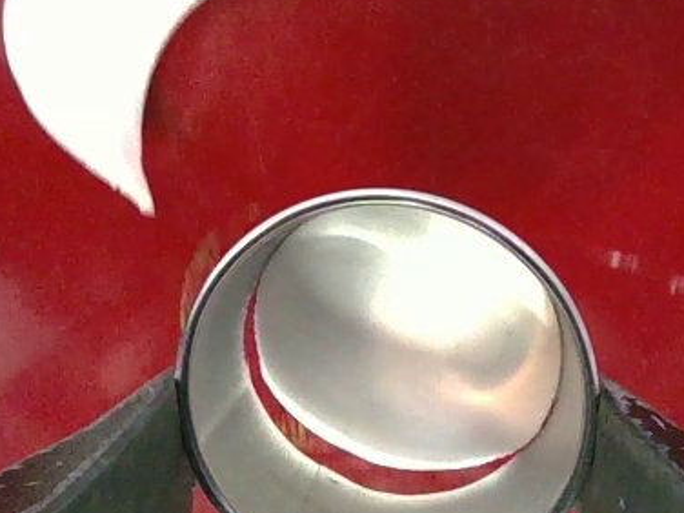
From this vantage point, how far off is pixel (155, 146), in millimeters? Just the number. 220
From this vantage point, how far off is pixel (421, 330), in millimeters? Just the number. 146
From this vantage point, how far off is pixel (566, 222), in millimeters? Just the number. 192
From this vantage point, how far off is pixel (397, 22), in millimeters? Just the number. 196
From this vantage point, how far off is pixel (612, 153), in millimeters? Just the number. 186
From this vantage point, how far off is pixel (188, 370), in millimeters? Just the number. 132
